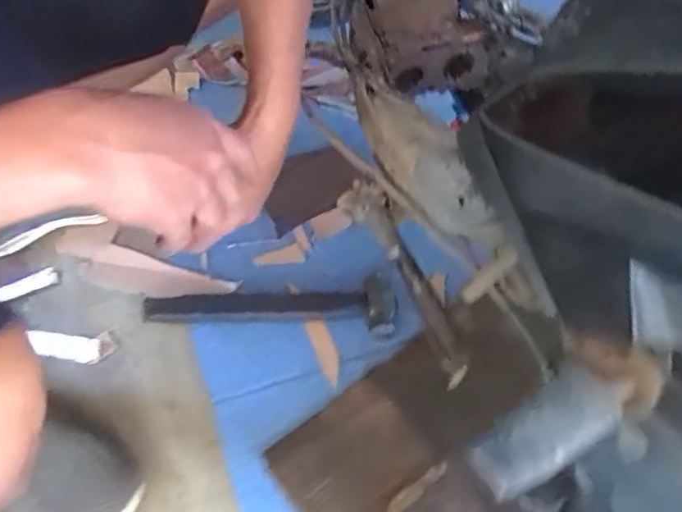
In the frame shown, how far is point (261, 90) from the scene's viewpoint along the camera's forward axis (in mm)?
439

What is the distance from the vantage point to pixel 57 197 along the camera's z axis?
0.279m

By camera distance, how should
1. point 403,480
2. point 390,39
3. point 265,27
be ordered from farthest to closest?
point 390,39 > point 403,480 > point 265,27

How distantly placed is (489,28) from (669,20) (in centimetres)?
51.3

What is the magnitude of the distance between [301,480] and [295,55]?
42.2 cm

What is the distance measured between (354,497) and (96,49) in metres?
0.543

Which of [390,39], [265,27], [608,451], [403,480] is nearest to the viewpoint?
[608,451]

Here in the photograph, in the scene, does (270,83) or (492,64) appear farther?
(492,64)

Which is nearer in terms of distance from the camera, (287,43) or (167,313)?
(287,43)

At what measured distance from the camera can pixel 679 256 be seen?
258 mm

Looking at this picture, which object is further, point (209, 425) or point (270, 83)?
point (209, 425)

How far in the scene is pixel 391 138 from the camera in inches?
22.64

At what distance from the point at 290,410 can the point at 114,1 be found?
19.43 inches

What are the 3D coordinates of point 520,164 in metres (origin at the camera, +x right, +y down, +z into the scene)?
(0.110, -0.056, 0.356)

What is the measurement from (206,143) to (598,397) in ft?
0.833

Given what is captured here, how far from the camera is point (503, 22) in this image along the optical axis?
29.24 inches

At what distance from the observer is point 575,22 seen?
33.2 centimetres

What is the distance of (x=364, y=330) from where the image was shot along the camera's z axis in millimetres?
726

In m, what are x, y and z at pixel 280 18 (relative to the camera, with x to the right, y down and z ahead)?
(-0.046, -0.179, 0.434)

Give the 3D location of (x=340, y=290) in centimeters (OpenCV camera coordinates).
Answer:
(-0.1, 4.6, 76.1)

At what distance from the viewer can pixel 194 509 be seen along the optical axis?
1.970ft

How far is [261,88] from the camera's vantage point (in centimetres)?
43.9

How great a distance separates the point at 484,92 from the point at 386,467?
0.496 metres
